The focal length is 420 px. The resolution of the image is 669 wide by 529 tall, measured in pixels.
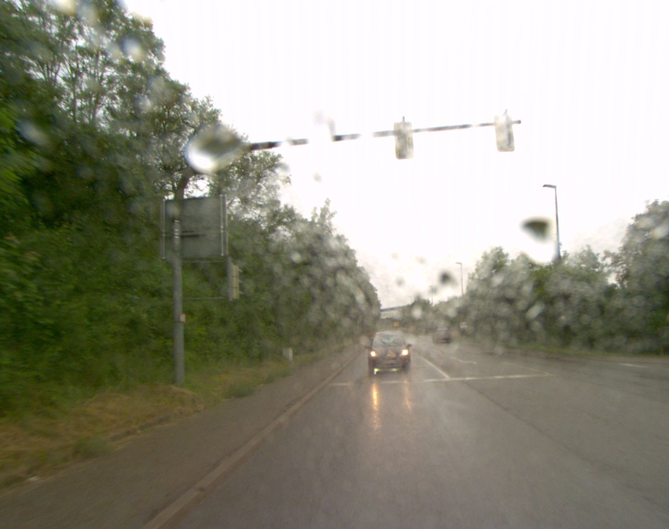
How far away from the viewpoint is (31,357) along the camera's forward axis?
269 inches

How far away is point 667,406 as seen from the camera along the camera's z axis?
23.6ft

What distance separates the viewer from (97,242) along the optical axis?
11.7 metres

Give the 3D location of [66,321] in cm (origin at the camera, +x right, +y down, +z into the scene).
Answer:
(-416, 95, 714)

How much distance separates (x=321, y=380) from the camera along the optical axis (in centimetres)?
1383

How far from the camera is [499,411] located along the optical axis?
7.71 metres

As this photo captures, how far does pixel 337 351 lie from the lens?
3315cm

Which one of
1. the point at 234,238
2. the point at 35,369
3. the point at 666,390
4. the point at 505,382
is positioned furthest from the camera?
the point at 234,238

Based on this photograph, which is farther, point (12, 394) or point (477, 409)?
point (477, 409)

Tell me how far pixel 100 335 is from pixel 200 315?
511 cm

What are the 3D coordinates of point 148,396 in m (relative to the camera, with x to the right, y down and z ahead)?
(-3.84, 2.80, 9.00)

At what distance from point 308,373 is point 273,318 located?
3.92 metres

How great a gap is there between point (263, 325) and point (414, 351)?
15.1 meters

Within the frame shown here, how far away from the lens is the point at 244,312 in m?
16.2

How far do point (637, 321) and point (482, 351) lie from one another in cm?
926

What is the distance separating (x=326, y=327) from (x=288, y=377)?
17647 millimetres

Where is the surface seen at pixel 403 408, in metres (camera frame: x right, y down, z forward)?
(1.51, 3.10, 8.59)

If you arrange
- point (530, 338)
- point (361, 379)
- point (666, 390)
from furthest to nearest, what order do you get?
point (530, 338), point (361, 379), point (666, 390)

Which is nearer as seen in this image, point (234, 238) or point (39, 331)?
point (39, 331)

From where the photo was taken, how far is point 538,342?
2763 centimetres

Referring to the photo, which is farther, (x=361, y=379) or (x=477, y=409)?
(x=361, y=379)

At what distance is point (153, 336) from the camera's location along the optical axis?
1072 centimetres

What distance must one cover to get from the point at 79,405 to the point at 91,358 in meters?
0.81
